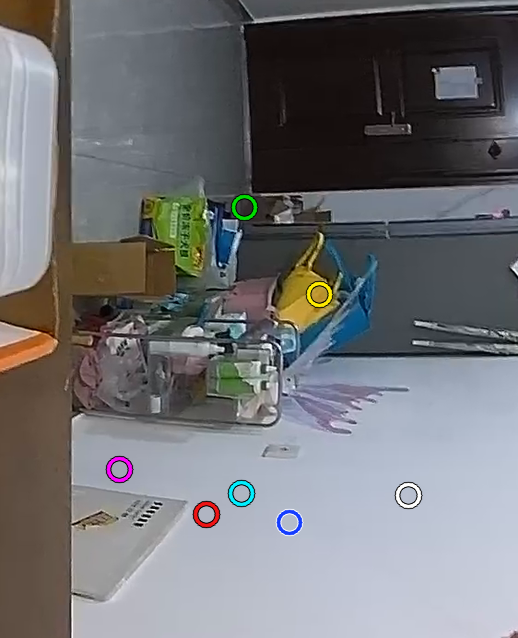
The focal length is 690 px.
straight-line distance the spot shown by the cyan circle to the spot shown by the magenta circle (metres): 0.3
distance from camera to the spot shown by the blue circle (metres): 1.4
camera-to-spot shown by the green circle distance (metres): 3.7
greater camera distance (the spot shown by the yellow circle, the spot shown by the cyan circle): spot shown by the yellow circle
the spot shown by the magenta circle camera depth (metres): 1.6
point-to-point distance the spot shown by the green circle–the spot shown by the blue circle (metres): 2.6
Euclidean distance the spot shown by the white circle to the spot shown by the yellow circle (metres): 1.2
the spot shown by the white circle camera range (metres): 1.5
